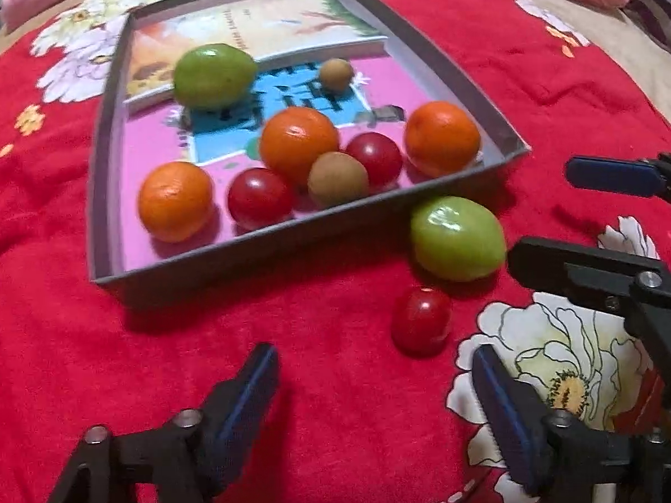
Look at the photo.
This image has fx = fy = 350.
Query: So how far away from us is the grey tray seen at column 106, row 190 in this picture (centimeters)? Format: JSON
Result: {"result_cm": 13.3}
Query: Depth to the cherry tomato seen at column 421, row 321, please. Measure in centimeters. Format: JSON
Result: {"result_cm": 14.2}
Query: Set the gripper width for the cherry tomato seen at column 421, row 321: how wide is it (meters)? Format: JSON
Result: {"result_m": 0.025}
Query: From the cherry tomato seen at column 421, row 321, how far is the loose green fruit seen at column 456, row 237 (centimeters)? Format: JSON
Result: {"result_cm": 3.9}
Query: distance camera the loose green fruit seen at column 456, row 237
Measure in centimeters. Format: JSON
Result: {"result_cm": 14.9}
